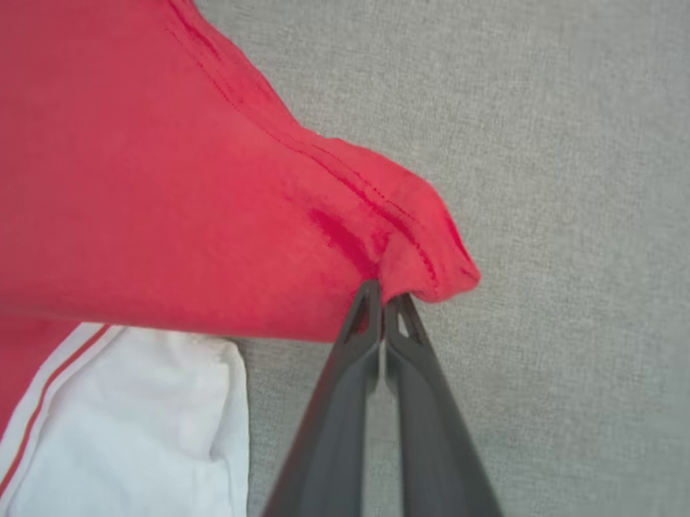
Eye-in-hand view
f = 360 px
Looking through the camera, the surface at [454, 52] is about 0.187m away.
Between the surface at [8, 207] and the surface at [524, 395], the distance is 0.263m.
The distance separating the surface at [146, 472] and the surface at [454, 52] is roughly 0.258m.
From where the picture was taken, the surface at [645, 415] is about 0.171m away.
From where the picture was taken, the surface at [524, 395] is about 0.170m away.
